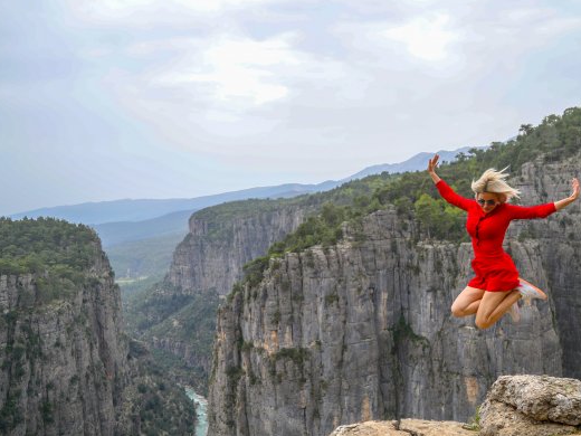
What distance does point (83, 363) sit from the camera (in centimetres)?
6962

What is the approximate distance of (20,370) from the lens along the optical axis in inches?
2382

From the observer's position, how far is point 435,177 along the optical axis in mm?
9068

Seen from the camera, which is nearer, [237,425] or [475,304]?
[475,304]

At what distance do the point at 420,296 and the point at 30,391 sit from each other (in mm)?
46141

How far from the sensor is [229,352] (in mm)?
55325

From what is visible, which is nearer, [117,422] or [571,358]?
[571,358]

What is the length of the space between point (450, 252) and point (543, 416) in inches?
1592

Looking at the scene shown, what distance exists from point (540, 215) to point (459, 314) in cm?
221

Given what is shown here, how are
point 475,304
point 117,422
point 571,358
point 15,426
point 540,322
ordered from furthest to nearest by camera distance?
point 117,422
point 15,426
point 571,358
point 540,322
point 475,304

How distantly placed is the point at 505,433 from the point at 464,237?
4181cm

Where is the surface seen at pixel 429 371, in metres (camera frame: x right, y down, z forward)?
(13.68, 15.10, 48.31)

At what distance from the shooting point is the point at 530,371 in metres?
41.6

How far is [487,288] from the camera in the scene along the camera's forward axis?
27.4 ft

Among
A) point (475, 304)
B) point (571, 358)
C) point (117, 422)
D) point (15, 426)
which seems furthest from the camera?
point (117, 422)

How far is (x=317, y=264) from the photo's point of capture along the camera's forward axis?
5005 centimetres

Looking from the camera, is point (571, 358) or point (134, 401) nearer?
point (571, 358)

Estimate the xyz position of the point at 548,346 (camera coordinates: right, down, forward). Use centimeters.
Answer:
(2243, 1115, 4203)

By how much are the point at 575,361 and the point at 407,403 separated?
58.5 ft

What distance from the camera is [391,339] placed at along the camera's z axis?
169 feet

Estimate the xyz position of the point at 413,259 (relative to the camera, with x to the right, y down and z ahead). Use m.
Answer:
(12.60, 4.28, 50.53)

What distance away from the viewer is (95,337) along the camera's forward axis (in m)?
75.6

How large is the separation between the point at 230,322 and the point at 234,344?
249 cm
